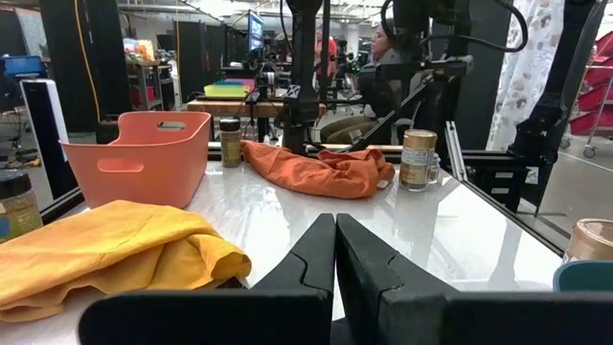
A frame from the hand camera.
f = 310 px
Query: Depth-wise, pixel (574, 34) or pixel (245, 72): which comes first?
Options: pixel (245, 72) | pixel (574, 34)
Result: pixel (574, 34)
Query: How much farther into the scene does pixel (123, 70) lie than pixel (426, 98)?
Options: 4.999m | 7.750m | 3.225m | 2.080m
Result: 3.225m
Query: Camera-wise, pixel (195, 123) or pixel (177, 183), which is closer?
Options: pixel (177, 183) | pixel (195, 123)
Result: pixel (177, 183)
Query: Please determine how far apart pixel (195, 123) and pixel (123, 70) are.
Options: 1.514m | 4.133m | 2.502m | 0.917m
Result: 4.133m
